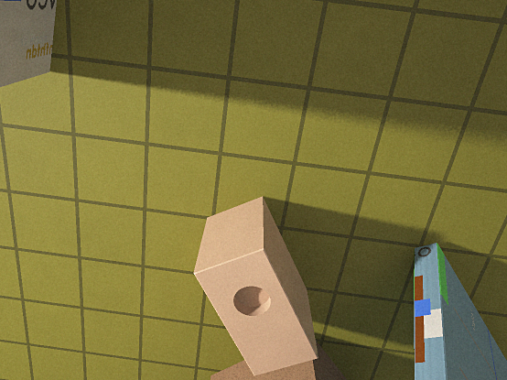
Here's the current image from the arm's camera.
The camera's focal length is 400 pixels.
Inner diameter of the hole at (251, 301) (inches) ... 0.7 inches
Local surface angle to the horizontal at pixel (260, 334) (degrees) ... 0 deg
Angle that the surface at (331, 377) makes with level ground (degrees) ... 90 deg
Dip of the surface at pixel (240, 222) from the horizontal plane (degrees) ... 90 deg
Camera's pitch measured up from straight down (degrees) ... 24 deg
